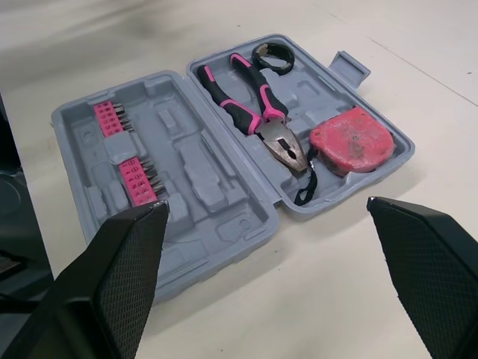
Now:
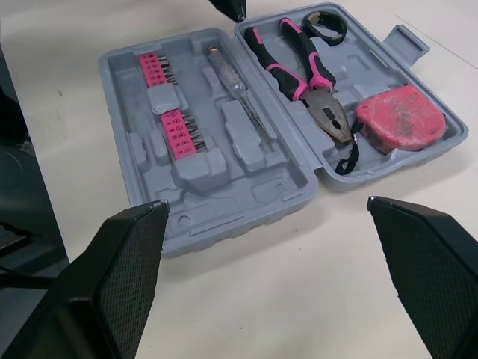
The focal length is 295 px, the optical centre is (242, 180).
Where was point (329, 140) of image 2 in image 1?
[286, 171]
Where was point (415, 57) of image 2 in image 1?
[359, 81]
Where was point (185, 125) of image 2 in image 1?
[144, 172]
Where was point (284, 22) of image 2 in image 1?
[234, 57]
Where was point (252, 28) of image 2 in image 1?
[203, 66]
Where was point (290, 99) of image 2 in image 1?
[246, 134]
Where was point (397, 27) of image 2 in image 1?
[339, 53]
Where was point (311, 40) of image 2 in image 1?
[261, 72]
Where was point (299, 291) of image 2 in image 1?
[271, 329]
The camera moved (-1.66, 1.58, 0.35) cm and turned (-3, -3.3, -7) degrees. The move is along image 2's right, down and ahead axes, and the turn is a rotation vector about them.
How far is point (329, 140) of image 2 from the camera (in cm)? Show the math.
In image 1: (286, 171)
Lens distortion: small
Without the rotation = (286, 171) rotated by (3, 3.3, 7) degrees = (305, 162)
Shift in x = 305 - 329 = -24 px
Pixels from centre = 305 - 242 = 63 px
Depth = (focal length × move right - pixels from centre × move ahead) / shift = (295 × (-1.66) - 63 × 0.35) / (-24) = (-489.7 - 22.05) / (-24) = -511.75 / (-24) = 21.3 cm
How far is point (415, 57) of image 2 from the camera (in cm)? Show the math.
In image 1: (359, 81)
Lens distortion: small
Without the rotation = (359, 81) rotated by (3, 3.3, 7) degrees = (394, 78)
Shift in x = 394 - 415 = -21 px
Pixels from centre = 394 - 242 = 152 px
Depth = (focal length × move right - pixels from centre × move ahead) / shift = (295 × (-1.66) - 152 × 0.35) / (-21) = (-489.7 - 53.2) / (-21) = -542.9 / (-21) = 25.9 cm
